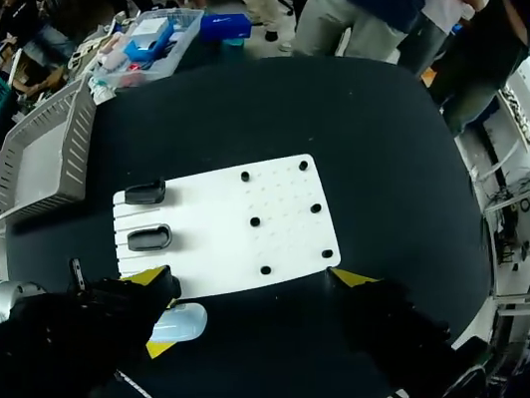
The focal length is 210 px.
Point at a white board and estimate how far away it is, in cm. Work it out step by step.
Position in the image: (216, 255)
Edges: (210, 171), (236, 291)
Span in pixels = √((236 − 210)² + (291 − 171)²) = 123 px
Physical span ≈ 15.9 cm
Distance = focal length × physical span ÷ span in pixels = 210 × 15.9 ÷ 123 = 27.1 cm
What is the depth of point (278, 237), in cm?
25.6
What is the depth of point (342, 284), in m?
0.079
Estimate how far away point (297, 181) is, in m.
0.277
